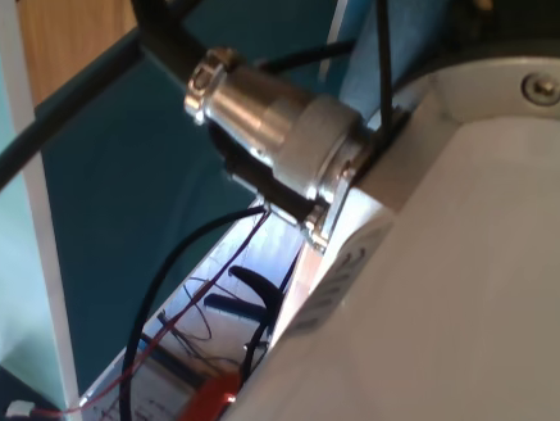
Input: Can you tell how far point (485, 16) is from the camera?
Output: 17.7 centimeters
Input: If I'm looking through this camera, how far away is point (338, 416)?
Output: 12.8 centimeters
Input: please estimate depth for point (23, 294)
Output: 46.4 centimeters
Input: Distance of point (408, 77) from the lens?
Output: 19.1 centimeters
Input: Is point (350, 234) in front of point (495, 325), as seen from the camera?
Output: No
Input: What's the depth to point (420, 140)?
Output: 18.1 centimeters
